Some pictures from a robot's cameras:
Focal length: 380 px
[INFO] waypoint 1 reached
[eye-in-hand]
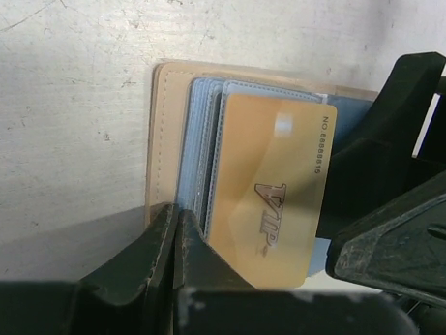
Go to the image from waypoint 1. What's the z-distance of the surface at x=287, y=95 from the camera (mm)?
Approximately 166 mm.

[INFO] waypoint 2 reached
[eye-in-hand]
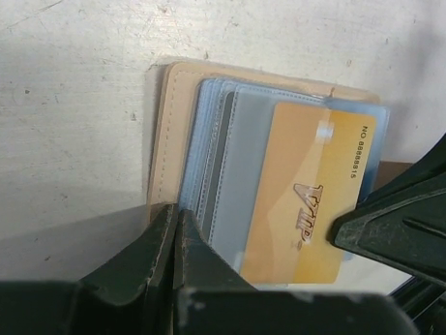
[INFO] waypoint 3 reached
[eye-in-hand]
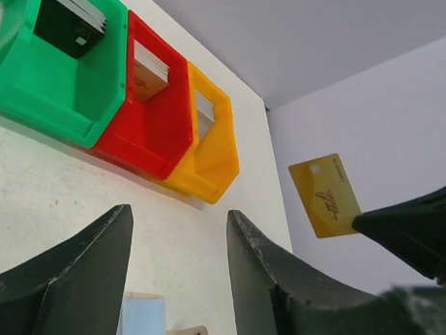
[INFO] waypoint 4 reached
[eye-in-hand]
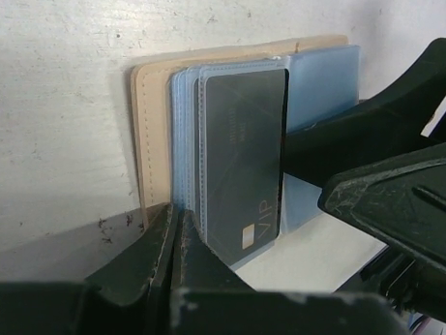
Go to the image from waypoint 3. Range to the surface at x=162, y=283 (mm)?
About 472 mm from the camera.

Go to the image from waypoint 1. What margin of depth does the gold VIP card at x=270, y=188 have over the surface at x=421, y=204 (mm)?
Roughly 40 mm.

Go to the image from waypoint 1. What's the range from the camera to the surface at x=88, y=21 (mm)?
The surface at x=88, y=21 sits about 115 mm away.

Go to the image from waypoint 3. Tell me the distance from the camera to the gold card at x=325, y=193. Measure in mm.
Roughly 378 mm.

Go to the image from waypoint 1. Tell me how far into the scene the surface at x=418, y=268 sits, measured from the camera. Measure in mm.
I'd say 130 mm.

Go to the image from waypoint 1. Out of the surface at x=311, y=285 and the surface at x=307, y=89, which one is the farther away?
The surface at x=311, y=285 is the more distant one.

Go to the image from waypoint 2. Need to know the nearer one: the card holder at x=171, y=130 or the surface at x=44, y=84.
The nearer one is the surface at x=44, y=84.

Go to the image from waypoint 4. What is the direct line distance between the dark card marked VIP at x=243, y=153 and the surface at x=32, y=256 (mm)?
Approximately 92 mm.

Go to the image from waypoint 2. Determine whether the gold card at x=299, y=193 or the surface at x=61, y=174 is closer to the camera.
The surface at x=61, y=174 is closest.

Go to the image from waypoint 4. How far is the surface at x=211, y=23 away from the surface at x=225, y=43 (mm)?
11 mm or so.

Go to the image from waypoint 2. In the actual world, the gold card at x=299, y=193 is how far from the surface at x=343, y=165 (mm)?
Close to 26 mm.

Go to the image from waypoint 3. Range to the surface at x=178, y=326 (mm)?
It's 474 mm away.

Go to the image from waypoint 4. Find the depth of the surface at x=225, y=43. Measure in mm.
It's roughly 160 mm from the lens.

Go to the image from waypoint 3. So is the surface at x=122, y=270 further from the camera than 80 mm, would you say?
Yep.

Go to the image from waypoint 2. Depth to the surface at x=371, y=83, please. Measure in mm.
I'd estimate 243 mm.

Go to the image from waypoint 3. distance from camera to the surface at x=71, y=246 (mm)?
Roughly 98 mm.

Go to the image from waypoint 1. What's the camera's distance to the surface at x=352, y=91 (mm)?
Its depth is about 239 mm.

